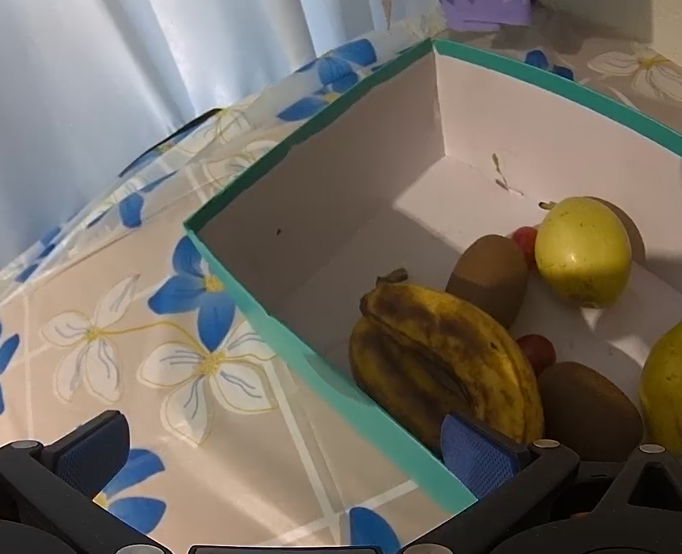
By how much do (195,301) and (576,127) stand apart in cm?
28.6

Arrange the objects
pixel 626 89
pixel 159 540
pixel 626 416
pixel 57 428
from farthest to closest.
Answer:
pixel 626 89 → pixel 57 428 → pixel 159 540 → pixel 626 416

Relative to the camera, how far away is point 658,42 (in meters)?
0.40

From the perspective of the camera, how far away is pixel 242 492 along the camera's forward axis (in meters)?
0.26

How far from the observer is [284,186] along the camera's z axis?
0.910 feet

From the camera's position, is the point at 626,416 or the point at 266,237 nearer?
the point at 626,416

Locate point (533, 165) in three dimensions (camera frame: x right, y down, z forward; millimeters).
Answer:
(135, -77, 316)

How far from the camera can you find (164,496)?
0.27 metres

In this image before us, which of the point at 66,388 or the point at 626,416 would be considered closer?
the point at 626,416

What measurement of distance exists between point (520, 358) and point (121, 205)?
0.37 m

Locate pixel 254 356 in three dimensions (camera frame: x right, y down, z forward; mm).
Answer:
(-56, 52, 314)

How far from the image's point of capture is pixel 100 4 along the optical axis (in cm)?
36.6

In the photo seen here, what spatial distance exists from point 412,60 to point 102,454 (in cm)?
28.7

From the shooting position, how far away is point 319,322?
1.042ft

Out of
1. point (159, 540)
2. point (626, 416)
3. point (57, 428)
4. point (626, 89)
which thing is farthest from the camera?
point (626, 89)

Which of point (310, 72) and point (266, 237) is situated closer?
point (266, 237)

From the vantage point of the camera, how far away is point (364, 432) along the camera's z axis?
10.34 inches

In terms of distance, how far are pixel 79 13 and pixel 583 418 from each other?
0.50 meters

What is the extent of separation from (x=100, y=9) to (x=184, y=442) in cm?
38.9

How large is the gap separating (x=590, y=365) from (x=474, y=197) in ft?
0.49

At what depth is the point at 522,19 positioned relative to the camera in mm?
340

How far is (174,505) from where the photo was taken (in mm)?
264

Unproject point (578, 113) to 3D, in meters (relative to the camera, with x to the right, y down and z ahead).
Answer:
(0.142, -0.096, 0.254)
